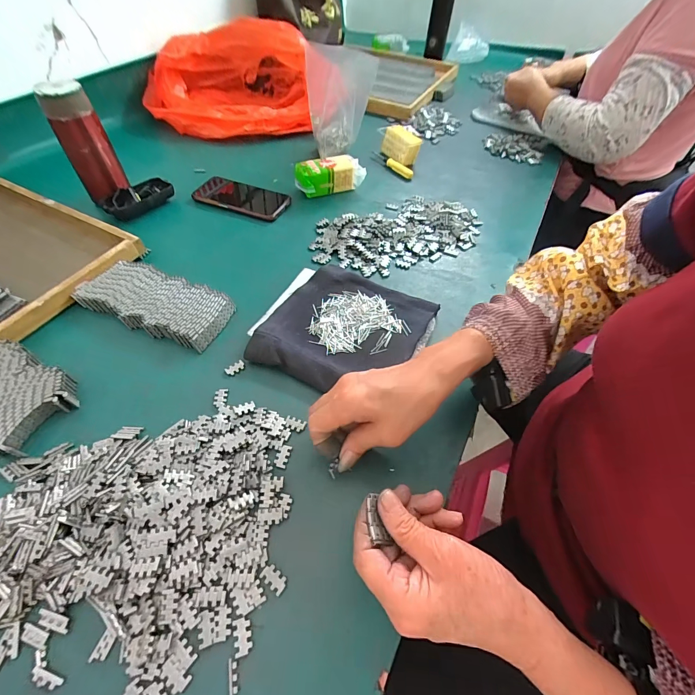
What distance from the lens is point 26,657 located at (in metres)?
0.239

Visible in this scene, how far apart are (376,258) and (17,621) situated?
51.1 cm

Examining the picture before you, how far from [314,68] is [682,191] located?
2.159ft

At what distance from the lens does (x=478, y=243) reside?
539mm

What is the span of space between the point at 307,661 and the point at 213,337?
322 mm

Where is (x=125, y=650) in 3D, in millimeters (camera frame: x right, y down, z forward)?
(-159, 217, 242)

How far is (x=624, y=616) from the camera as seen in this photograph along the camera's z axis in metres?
0.229

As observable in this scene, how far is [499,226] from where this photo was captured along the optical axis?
1.868 feet

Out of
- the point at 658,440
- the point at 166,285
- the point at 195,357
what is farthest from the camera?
the point at 166,285

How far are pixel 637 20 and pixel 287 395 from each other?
895 millimetres

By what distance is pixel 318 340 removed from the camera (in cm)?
40.4

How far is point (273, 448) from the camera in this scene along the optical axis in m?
0.333

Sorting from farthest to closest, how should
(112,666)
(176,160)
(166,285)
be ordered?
(176,160)
(166,285)
(112,666)

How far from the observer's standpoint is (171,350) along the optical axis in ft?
1.318

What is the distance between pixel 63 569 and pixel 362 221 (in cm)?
53.2

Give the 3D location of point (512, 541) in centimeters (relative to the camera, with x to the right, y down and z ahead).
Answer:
(20.9, 24.4, 42.6)

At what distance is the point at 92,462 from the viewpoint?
1.025ft

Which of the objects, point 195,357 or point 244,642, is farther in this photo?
point 195,357

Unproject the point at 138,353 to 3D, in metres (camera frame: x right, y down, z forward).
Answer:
(-0.247, 0.007, 0.400)

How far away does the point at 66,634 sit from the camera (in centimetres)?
24.8

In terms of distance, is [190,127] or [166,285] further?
[190,127]

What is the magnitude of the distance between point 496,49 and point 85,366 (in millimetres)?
1318

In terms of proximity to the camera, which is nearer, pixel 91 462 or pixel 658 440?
pixel 658 440
